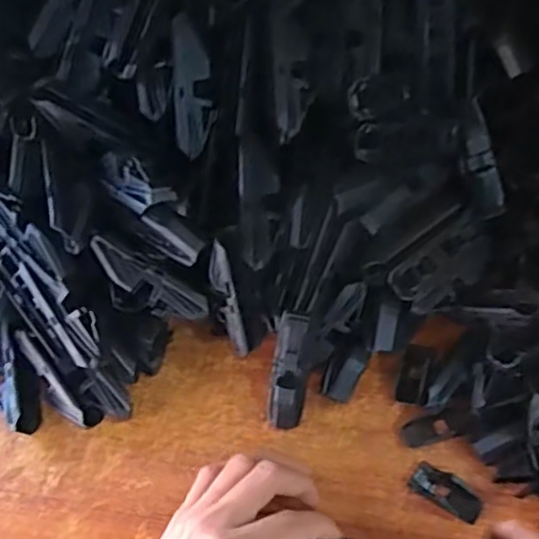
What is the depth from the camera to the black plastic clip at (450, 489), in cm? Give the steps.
Edge pixels: (412, 470), (481, 513)
Real size parallel to the image plane ≈ 4.7 cm
Size in the image = sqrt((481 - 412)^2 + (513 - 470)^2) = 81 px
Focal length ≈ 630 px
Distance = focal length * real size / size in the image = 630 * 4.7 / 81 = 36.6 cm
